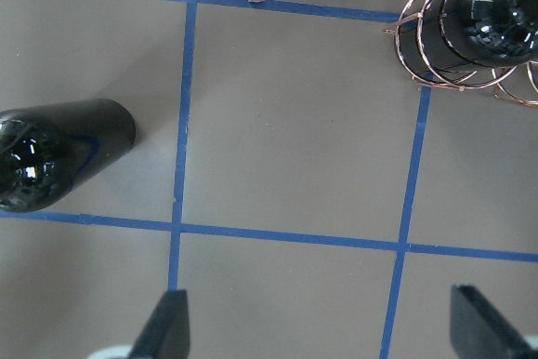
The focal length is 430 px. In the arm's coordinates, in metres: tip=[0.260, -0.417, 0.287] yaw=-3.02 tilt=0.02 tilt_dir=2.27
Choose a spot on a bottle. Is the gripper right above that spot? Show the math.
Bottle: at (44, 151)
Spot straight below the gripper: (293, 162)
Error right in the image ≈ -0.169 m
Error up in the image ≈ 0.039 m
Image right, in the arm's axes = (cos(yaw), sin(yaw)) = (cos(-3.02), sin(-3.02)) = (-0.993, -0.121)
Image up, in the arm's axes = (-sin(yaw), cos(yaw)) = (0.121, -0.993)
Move = error right · image right + error up · image up = -0.169 · (-0.993, -0.121) + 0.039 · (0.121, -0.993) = (0.173, -0.018) m
Goal = tip + move = (0.260, -0.417) + (0.173, -0.018) = (0.433, -0.435) m
Distance to move = √(0.173² + (-0.018)²) = 0.174 m
Lined up (within 0.02 m)? 0.174 ≥ 0.02, so no
